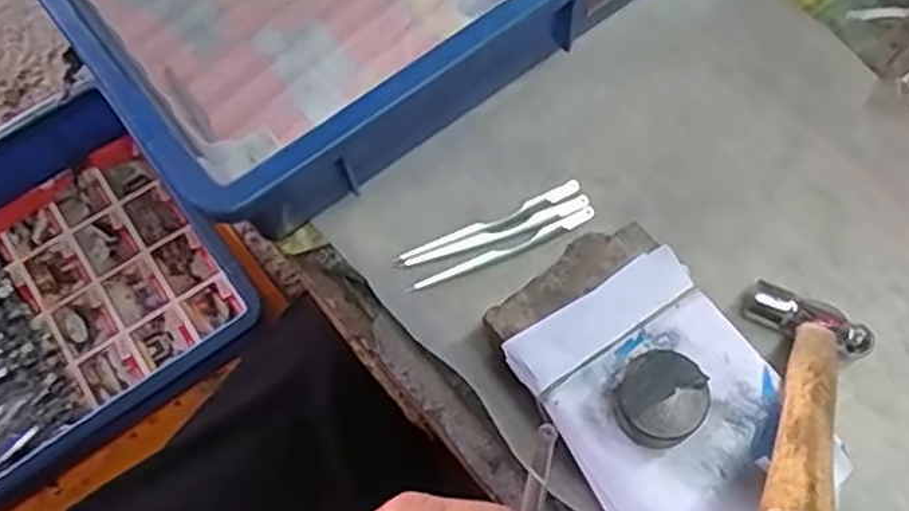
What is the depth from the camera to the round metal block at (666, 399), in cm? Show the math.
Edges: (610, 400), (711, 400)
True size across the view ≈ 4.3 cm
Size in the image = 711 − 610 = 101 px
Focal length ≈ 790 px
Distance from the camera = focal length × true size / size in the image = 790 × 4.3 / 101 = 33.6 cm
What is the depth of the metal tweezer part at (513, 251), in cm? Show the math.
Edges: (414, 291), (593, 208)
True size across the view ≈ 10.6 cm
Size in the image = √((593 − 414)² + (291 − 208)²) = 197 px
Distance from the camera = focal length × true size / size in the image = 790 × 10.6 / 197 = 42.5 cm
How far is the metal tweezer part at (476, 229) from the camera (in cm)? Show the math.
Edges: (399, 266), (580, 188)
True size across the view ≈ 10.6 cm
Size in the image = √((580 − 399)² + (266 − 188)²) = 197 px
Distance from the camera = focal length × true size / size in the image = 790 × 10.6 / 197 = 42.5 cm
